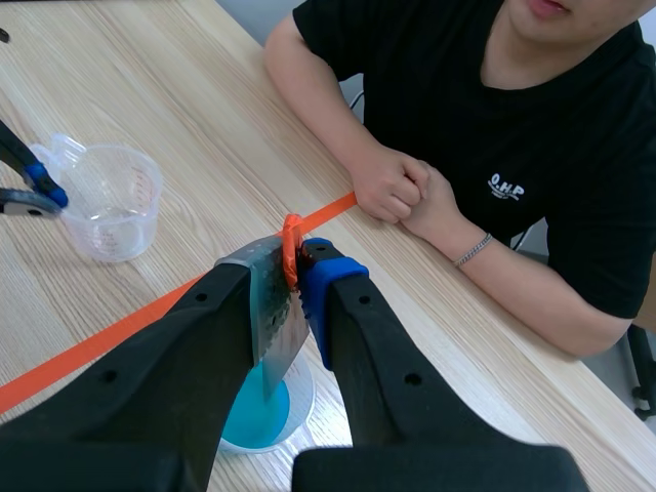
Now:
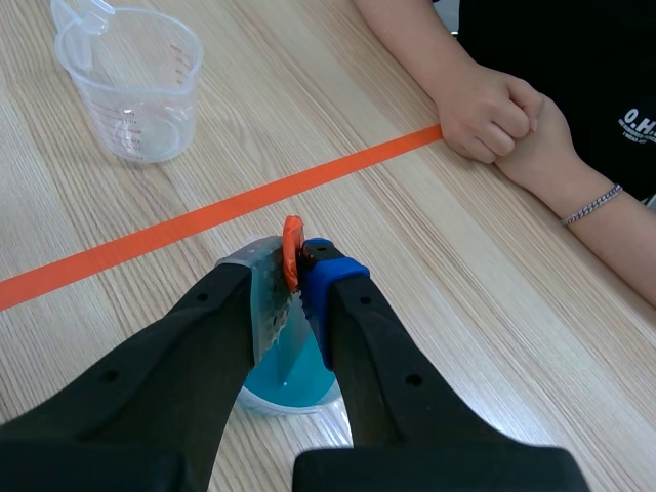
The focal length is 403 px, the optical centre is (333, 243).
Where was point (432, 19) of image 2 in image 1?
[341, 107]
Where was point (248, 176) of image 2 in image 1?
[203, 260]
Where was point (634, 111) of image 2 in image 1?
[497, 175]
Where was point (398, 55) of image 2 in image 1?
[316, 134]
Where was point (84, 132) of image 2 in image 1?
[61, 239]
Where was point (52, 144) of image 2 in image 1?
[35, 253]
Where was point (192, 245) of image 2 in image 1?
hidden
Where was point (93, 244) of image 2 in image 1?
[84, 337]
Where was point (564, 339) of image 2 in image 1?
[457, 359]
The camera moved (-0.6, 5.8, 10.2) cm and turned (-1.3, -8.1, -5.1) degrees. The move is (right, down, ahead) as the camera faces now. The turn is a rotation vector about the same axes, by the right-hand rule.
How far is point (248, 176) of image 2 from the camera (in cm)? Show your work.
Same point in image 1: (203, 260)
Lens distortion: small
Without the rotation = (203, 260) rotated by (1.3, 8.1, 5.1) degrees = (263, 242)
Parallax in y = 242 - 176 = 66 px
Pixels from centre = 242 - 243 = -1 px
Depth = (focal length * move down - pixels from centre * move ahead) / parallax = (403 * 5.8 - (-1) * 10.2) / 66 = (2337.4 - (-10.2)) / 66 = 2347.6 / 66 = 35.6 cm
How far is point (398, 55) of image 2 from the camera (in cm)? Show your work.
Same point in image 1: (316, 134)
Lens distortion: small
Without the rotation = (316, 134) rotated by (1.3, 8.1, 5.1) degrees = (383, 125)
Parallax in y = 125 - 55 = 70 px
Pixels from centre = 125 - 243 = -118 px
Depth = (focal length * move down - pixels from centre * move ahead) / parallax = (403 * 5.8 - (-118) * 10.2) / 70 = (2337.4 - (-1203.6)) / 70 = 3541 / 70 = 50.6 cm
